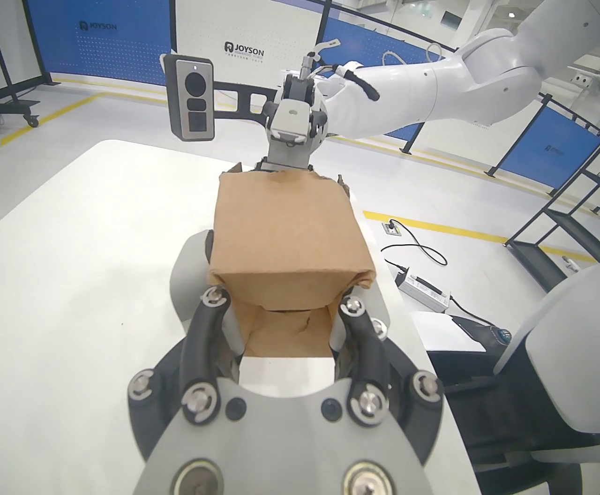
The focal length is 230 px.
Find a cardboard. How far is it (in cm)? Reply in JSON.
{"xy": [290, 248], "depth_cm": 9.6}
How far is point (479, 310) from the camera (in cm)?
124.8
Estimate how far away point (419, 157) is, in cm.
295.7
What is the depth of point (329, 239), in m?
0.100
